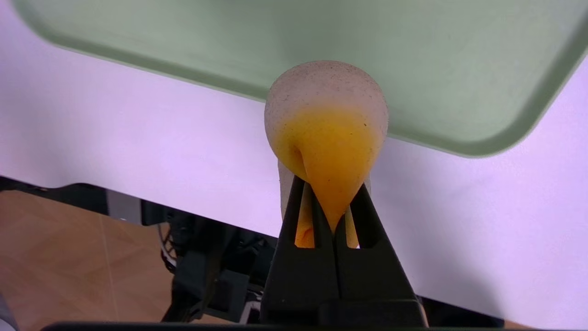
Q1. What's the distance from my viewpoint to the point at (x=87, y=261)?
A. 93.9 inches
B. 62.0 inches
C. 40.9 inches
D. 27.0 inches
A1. B

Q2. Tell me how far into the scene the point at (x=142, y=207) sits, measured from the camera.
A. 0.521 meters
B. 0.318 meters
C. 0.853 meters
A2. B

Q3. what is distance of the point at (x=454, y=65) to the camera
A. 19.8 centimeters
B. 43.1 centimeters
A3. A

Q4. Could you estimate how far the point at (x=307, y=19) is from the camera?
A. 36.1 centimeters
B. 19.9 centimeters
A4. B

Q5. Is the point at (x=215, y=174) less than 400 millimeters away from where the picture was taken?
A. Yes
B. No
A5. A

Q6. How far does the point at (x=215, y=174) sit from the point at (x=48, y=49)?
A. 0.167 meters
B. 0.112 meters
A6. A

